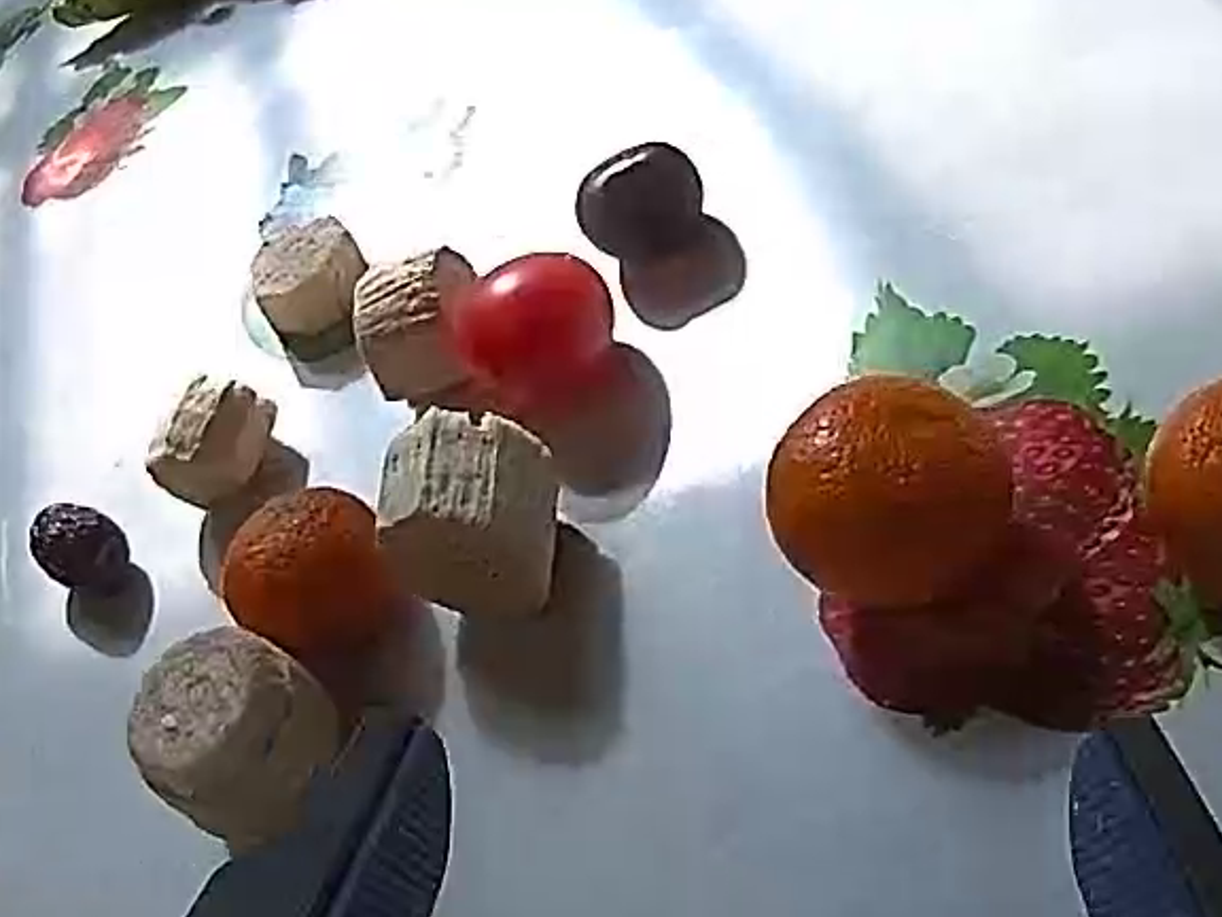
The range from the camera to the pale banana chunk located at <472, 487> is 8.0 inches.
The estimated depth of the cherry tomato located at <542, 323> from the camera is 9.1 inches.
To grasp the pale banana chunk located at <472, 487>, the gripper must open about 1.1 inches.
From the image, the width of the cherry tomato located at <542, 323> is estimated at 1.2 inches.
